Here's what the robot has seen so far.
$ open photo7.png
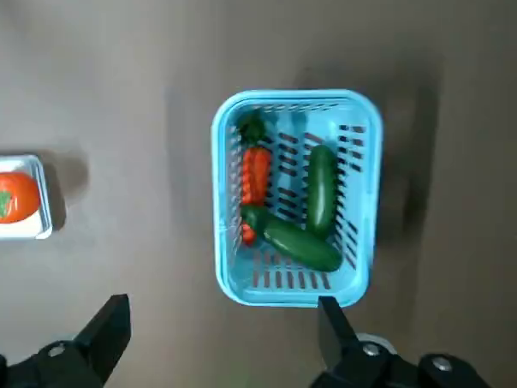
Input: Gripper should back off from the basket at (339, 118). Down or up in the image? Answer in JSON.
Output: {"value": "down"}
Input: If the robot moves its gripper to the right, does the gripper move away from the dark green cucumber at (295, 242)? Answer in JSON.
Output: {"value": false}
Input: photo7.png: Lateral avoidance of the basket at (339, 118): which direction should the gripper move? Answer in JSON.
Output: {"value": "left"}
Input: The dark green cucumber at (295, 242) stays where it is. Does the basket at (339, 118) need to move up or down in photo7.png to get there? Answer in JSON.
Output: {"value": "down"}
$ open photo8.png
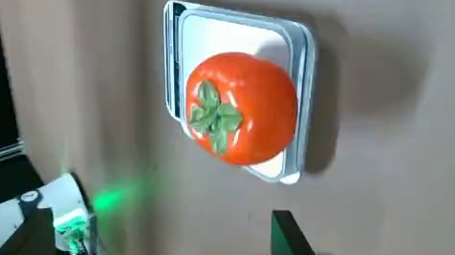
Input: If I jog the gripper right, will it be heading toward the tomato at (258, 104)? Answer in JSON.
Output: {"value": true}
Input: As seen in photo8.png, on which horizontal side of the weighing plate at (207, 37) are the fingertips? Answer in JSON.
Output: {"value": "left"}
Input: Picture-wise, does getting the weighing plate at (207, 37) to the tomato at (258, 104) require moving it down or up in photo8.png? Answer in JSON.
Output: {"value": "down"}
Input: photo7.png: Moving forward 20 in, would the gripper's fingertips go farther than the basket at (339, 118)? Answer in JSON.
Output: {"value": true}
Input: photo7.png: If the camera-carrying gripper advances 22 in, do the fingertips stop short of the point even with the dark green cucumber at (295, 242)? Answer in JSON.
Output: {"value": false}
